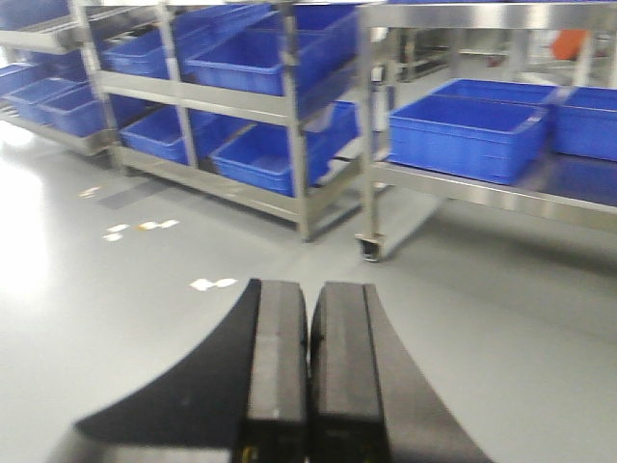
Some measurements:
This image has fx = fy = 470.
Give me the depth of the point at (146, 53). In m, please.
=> Estimated at 2.074 m.
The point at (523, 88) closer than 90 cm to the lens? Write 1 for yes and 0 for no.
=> 0
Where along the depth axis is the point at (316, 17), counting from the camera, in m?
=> The point at (316, 17) sits about 1.973 m away.
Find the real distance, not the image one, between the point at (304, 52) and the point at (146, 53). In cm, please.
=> Straight line: 81.9 cm.
